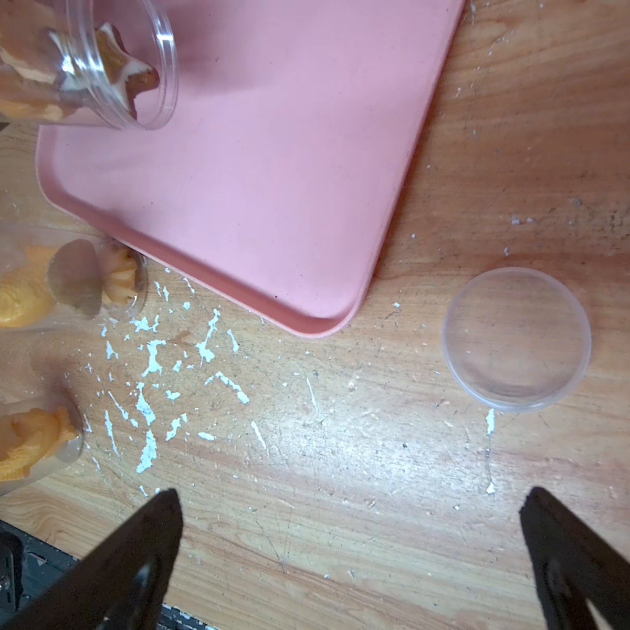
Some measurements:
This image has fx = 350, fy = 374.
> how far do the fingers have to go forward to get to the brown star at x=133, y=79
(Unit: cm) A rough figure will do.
16 cm
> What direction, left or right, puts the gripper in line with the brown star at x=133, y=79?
left
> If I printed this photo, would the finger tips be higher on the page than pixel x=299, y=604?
yes
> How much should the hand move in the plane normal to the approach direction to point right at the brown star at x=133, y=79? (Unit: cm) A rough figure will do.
left 12 cm, up 11 cm
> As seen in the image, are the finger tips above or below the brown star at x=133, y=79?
below
